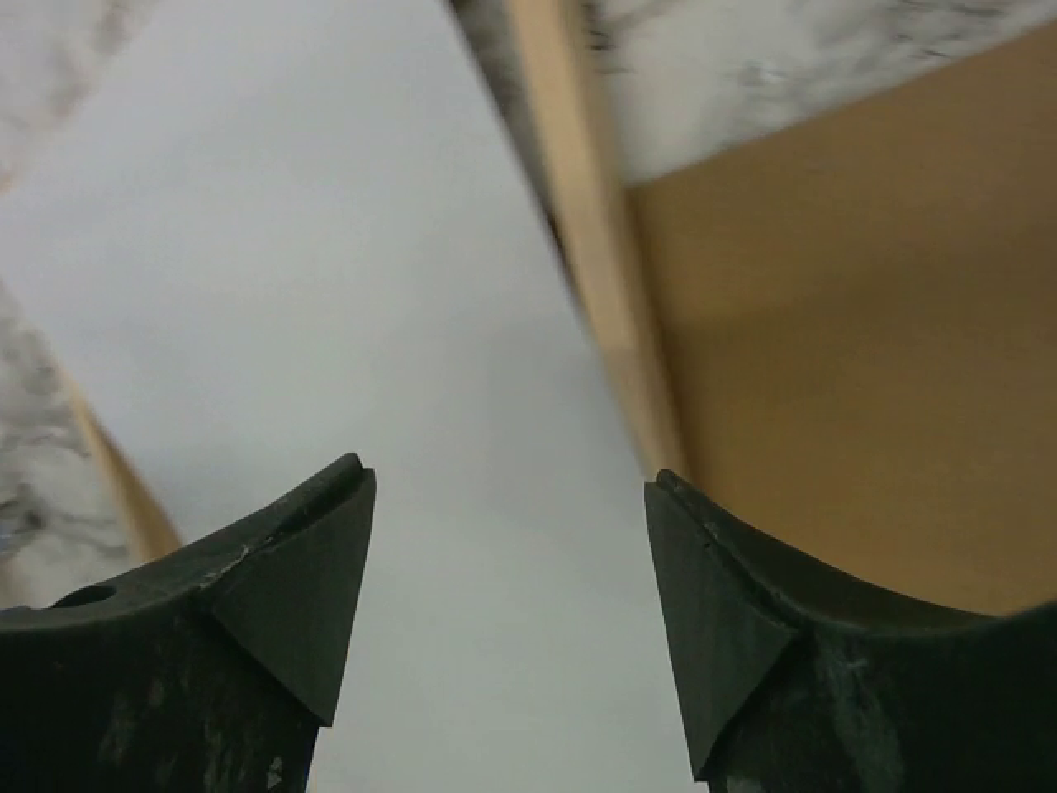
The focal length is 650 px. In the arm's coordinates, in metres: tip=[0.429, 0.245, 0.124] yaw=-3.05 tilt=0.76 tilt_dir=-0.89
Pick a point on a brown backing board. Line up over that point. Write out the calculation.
Brown backing board: pixel (853, 268)
Where the gripper would land: (635, 398)
Gap right in the image ≈ 0.063 m
Gap up in the image ≈ 0.044 m
Image right, in the arm's axes = (cos(yaw), sin(yaw)) = (cos(-3.05), sin(-3.05)) = (-0.996, -0.091)
Image up, in the arm's axes = (-sin(yaw), cos(yaw)) = (0.091, -0.996)
Move = gap right × image right + gap up × image up = 0.063 × (-0.996, -0.091) + 0.044 × (0.091, -0.996) = (-0.059, -0.050) m
Goal = tip + move = (0.429, 0.245) + (-0.059, -0.050) = (0.370, 0.195) m
Distance to move = √((-0.059)² + (-0.050)²) = 0.077 m
Lined up to begin with (within 0.02 m)? 0.077 ≥ 0.02, so no
